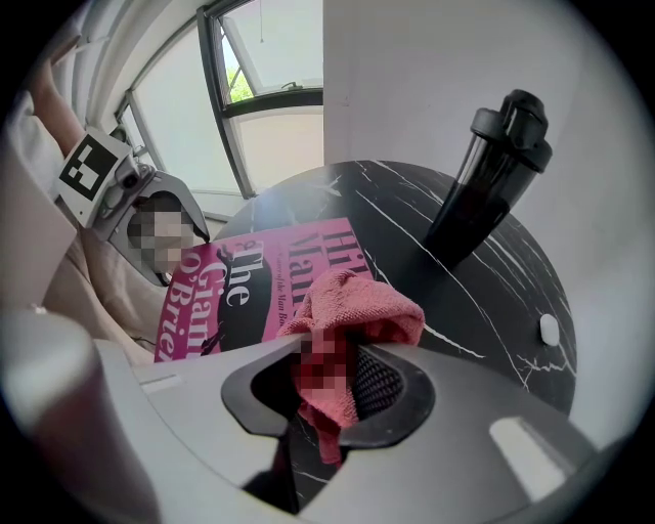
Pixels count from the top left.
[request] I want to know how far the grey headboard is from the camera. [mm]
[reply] The camera can't see the grey headboard from here.
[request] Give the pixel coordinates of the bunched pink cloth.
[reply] (358, 302)
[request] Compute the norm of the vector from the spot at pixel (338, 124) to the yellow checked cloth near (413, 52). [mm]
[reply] The camera can't see the yellow checked cloth from here.
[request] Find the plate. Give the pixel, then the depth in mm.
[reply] This image doesn't seem to have a plate in it.
